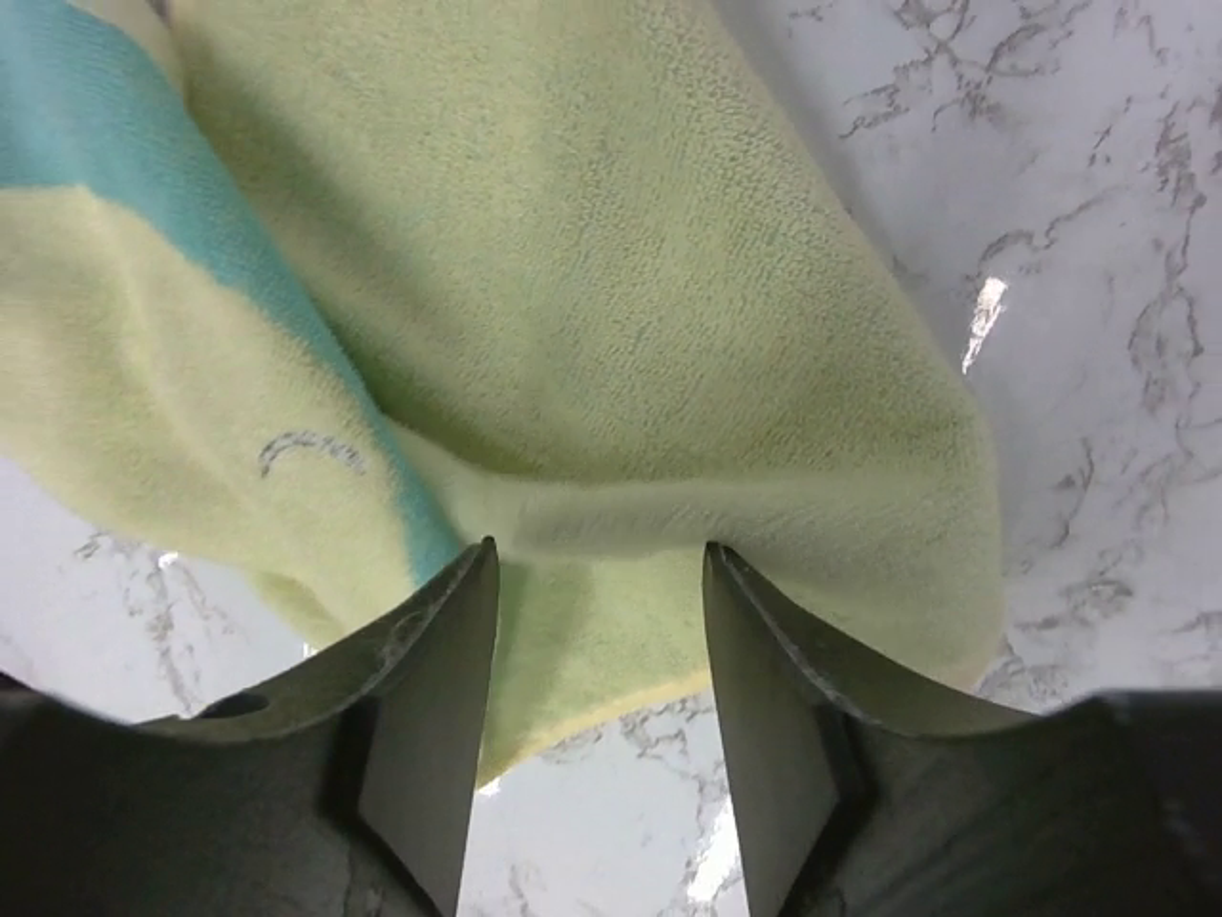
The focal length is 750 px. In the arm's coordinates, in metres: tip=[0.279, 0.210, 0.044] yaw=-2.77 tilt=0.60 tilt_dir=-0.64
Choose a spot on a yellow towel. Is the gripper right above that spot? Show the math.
Yellow towel: pixel (632, 285)
Where the gripper would land: (627, 525)
Offset right in the image: about -0.003 m
Offset up in the image: about 0.051 m
Image right, in the arm's axes = (cos(yaw), sin(yaw)) = (cos(-2.77), sin(-2.77)) = (-0.932, -0.363)
Image up, in the arm's axes = (-sin(yaw), cos(yaw)) = (0.363, -0.932)
Move = offset right * image right + offset up * image up = -0.003 * (-0.932, -0.363) + 0.051 * (0.363, -0.932) = (0.021, -0.046) m
New position = tip + move = (0.279, 0.210) + (0.021, -0.046) = (0.300, 0.164) m
Length of the move = sqrt(0.021^2 + (-0.046)^2) = 0.051 m
Lined up (within 0.02 m)? 0.051 >= 0.02, so no
